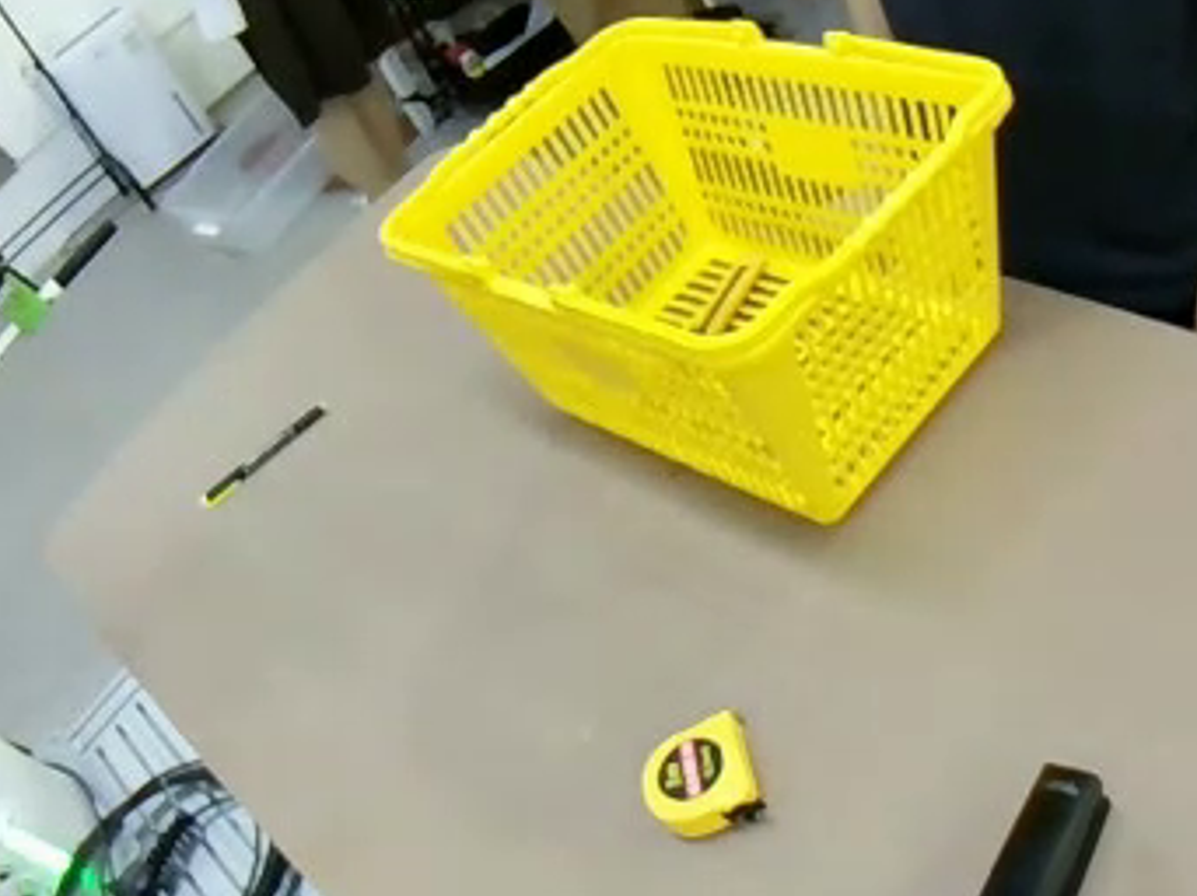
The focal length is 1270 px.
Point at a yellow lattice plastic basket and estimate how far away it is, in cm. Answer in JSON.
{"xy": [722, 236], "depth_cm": 94.4}
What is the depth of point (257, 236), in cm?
322.3
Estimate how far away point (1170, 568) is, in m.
0.67
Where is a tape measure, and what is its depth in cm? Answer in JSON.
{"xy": [701, 778], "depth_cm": 66.1}
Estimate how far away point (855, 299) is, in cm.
64.7
